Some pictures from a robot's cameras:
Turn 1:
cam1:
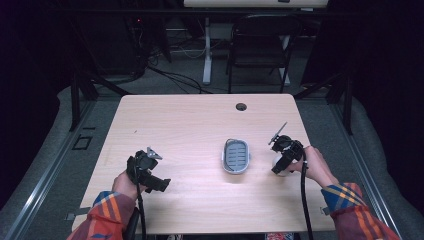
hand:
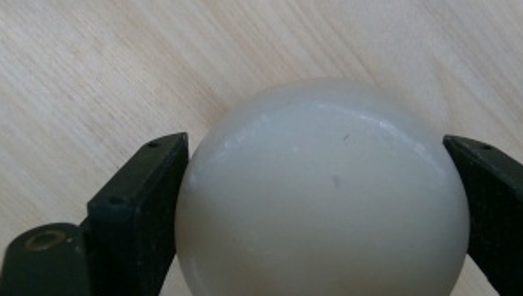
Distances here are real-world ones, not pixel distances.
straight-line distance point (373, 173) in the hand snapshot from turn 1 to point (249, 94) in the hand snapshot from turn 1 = 3.0 inches
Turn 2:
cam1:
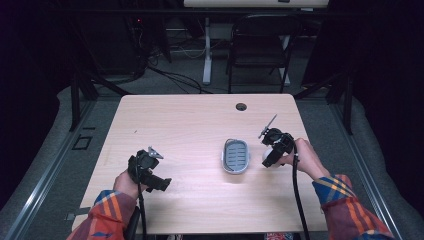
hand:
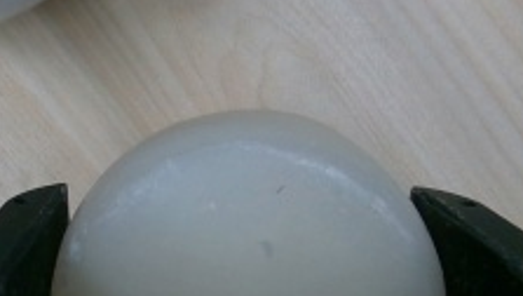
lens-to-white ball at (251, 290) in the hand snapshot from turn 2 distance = 3.0 inches
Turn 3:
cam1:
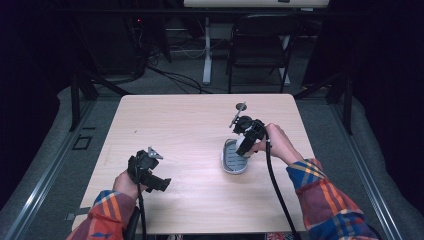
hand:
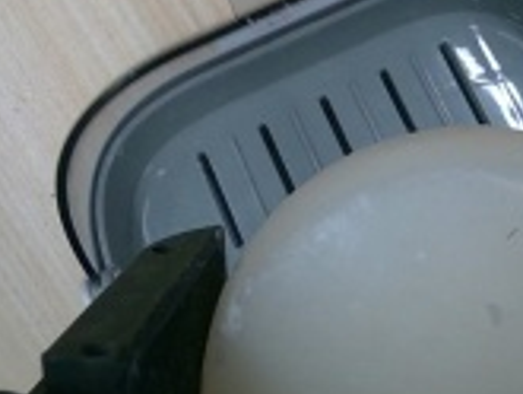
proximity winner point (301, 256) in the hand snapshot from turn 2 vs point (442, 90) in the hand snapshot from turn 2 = point (301, 256) in the hand snapshot from turn 2
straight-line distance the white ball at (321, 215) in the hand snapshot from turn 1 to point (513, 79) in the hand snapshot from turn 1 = 4.5 inches
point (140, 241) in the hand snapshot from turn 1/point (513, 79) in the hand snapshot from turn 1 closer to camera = point (140, 241) in the hand snapshot from turn 1
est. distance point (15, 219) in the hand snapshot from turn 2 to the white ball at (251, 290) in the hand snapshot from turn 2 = 1.6 inches
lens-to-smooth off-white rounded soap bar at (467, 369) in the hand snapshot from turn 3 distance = 2.9 inches
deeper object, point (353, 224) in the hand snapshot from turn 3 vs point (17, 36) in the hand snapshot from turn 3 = point (17, 36) in the hand snapshot from turn 3
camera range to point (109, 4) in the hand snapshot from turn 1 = 5.4 inches
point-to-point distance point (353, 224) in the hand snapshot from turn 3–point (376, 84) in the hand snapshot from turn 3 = 4.8 inches
